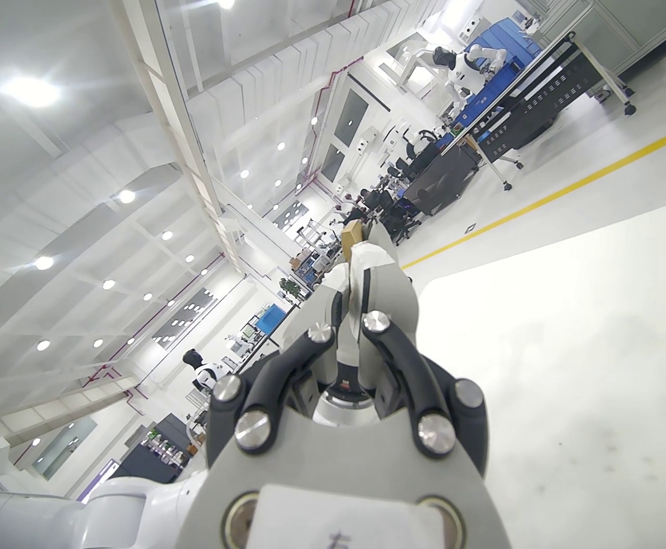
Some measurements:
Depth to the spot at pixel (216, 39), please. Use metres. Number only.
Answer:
3.18
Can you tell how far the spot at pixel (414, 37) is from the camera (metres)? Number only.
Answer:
5.39
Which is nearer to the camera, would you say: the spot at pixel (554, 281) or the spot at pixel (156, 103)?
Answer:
spot at pixel (554, 281)
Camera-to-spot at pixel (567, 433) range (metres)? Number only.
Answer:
0.23
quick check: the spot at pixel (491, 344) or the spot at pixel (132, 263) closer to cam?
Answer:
spot at pixel (491, 344)
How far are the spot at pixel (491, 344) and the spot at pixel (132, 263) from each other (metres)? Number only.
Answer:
6.39
